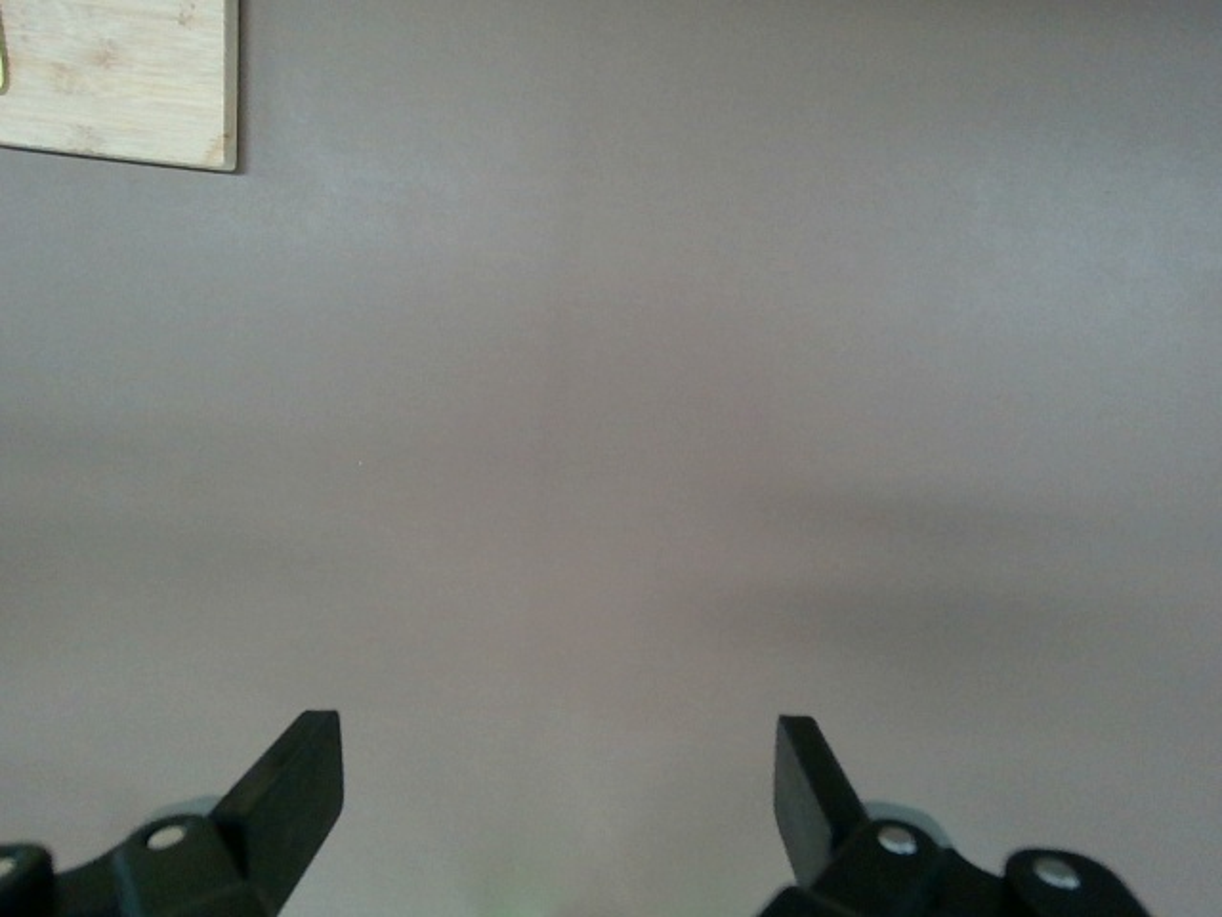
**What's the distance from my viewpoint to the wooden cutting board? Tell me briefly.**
The distance between the lens and the wooden cutting board is 50.5 cm.

